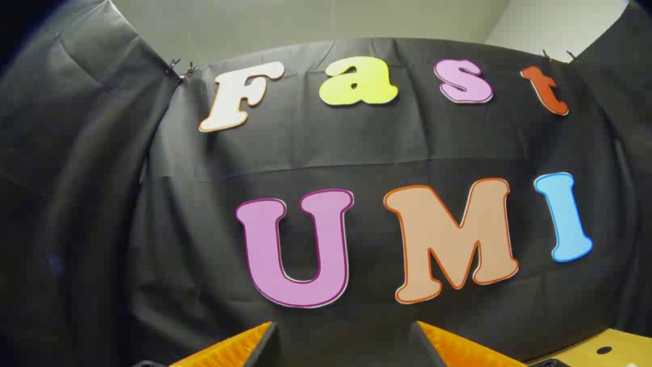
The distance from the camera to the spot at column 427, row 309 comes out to 47.9 cm.
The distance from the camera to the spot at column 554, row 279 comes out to 41.4 cm.
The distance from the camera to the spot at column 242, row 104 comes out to 77.1 cm.
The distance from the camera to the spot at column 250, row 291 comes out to 56.2 cm.
